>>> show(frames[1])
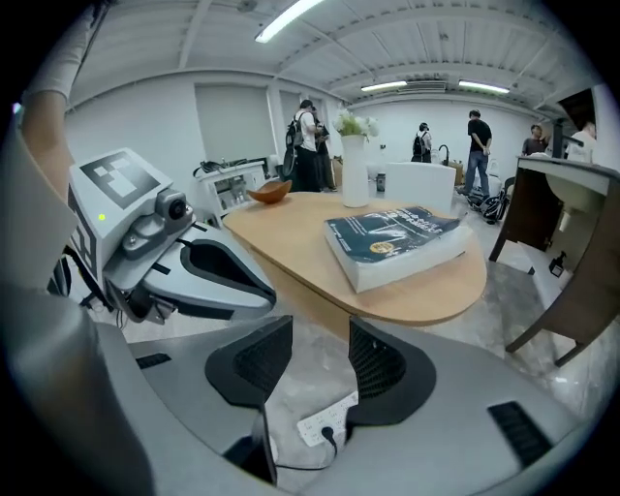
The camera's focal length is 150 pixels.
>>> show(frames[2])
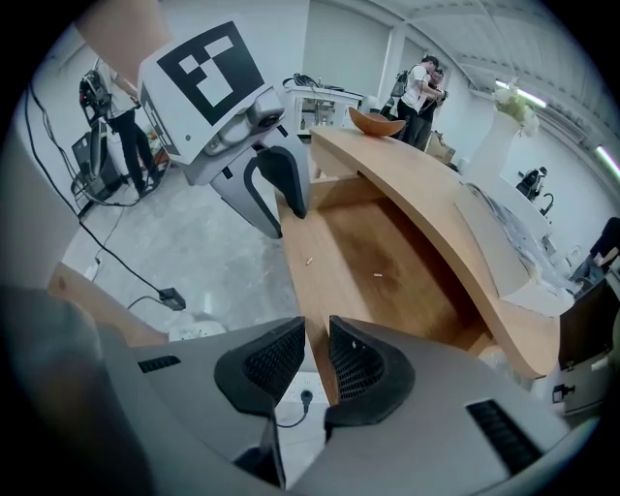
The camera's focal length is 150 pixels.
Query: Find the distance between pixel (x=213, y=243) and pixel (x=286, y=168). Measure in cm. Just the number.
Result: 69
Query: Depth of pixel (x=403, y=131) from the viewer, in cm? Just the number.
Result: 162
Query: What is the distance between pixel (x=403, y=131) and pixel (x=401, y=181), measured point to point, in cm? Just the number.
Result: 241
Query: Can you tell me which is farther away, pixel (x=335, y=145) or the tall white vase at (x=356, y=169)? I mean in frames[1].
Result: pixel (x=335, y=145)
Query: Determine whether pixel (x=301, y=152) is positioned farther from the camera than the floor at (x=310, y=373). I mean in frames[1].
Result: yep
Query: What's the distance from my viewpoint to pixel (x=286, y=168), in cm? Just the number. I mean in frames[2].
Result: 15
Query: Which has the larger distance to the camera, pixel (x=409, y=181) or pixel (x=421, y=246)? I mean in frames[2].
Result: pixel (x=421, y=246)
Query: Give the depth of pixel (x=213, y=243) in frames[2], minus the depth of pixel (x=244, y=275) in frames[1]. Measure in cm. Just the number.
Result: 52
